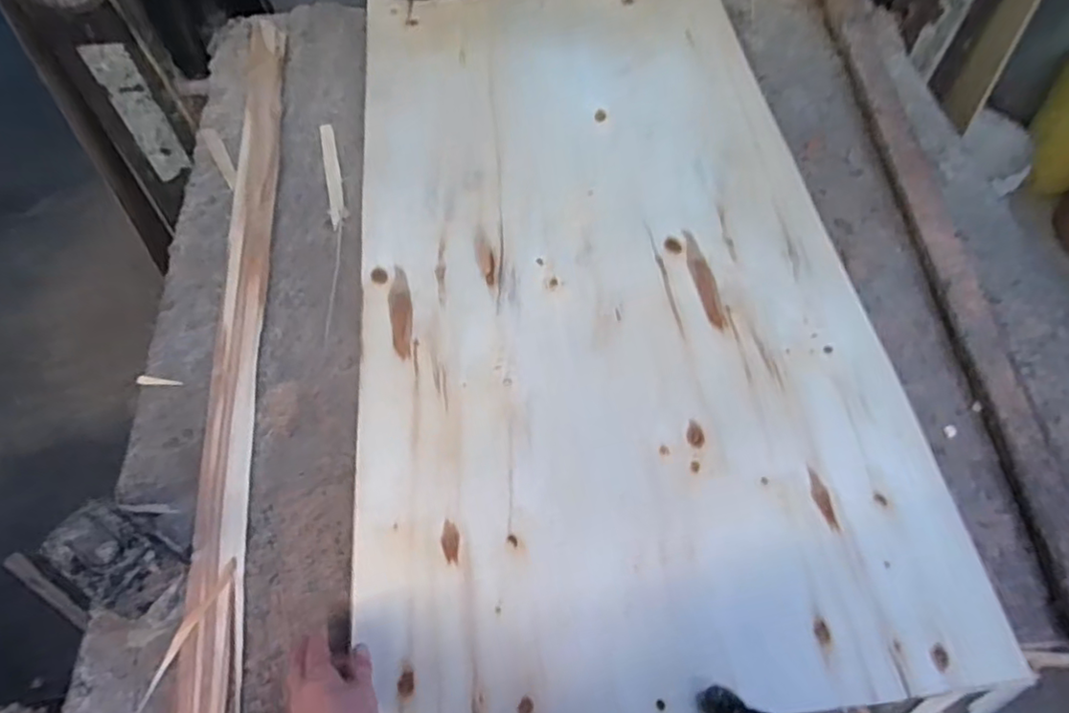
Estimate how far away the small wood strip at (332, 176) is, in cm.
92.1
